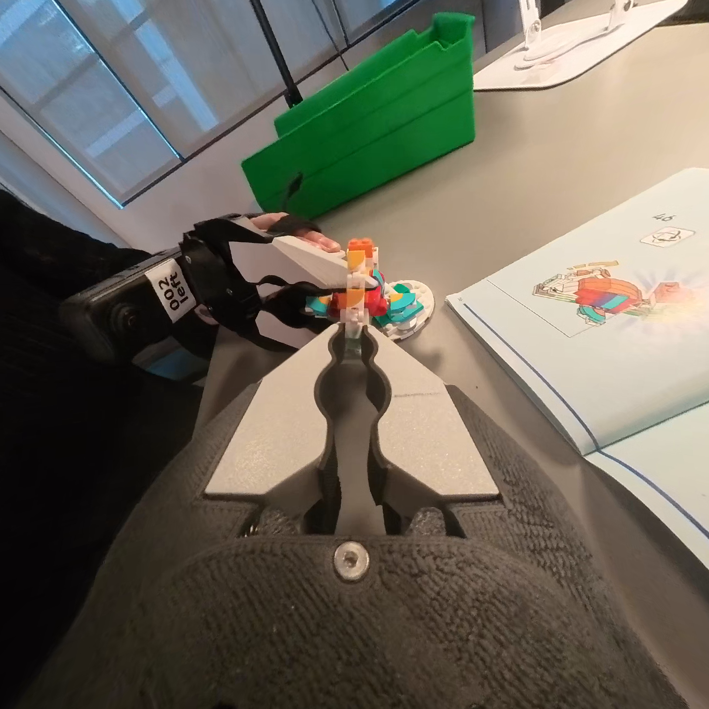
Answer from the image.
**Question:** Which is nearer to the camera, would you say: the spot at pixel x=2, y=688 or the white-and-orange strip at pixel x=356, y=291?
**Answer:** The white-and-orange strip at pixel x=356, y=291.

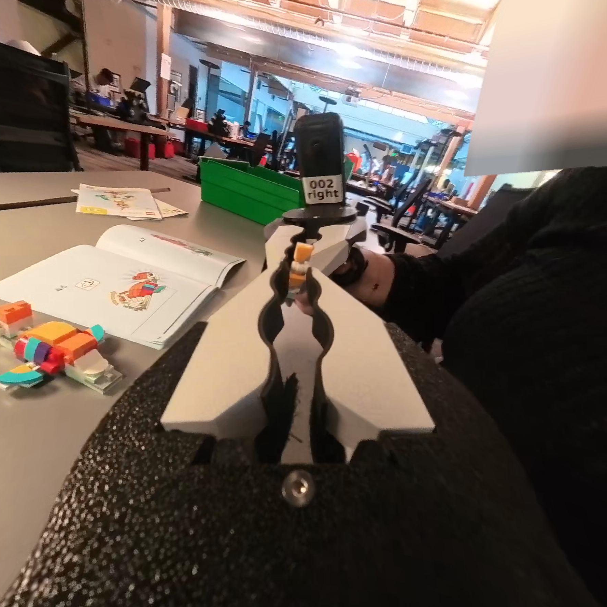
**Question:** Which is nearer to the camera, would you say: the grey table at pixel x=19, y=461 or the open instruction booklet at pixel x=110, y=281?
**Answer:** The grey table.

